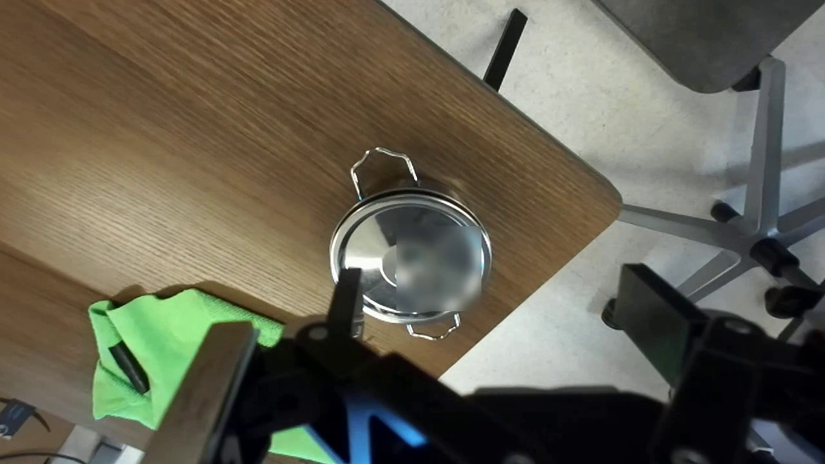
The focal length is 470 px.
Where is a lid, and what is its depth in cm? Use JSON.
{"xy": [410, 236], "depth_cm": 28.1}
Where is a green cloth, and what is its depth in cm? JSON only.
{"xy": [162, 326], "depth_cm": 36.1}
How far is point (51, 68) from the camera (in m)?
0.273
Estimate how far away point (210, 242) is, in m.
0.327
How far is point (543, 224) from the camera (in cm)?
30.6
